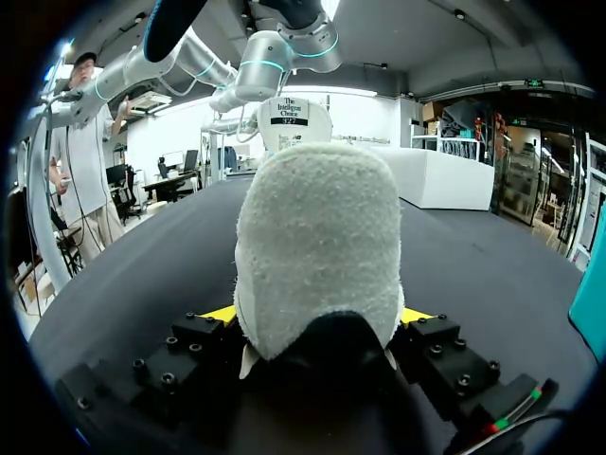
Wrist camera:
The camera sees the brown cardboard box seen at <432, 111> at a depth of 338.6 cm.
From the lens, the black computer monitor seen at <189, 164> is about 176.0 cm away.
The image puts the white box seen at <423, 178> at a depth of 40.2 cm.
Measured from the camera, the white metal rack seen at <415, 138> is 413.9 cm away.
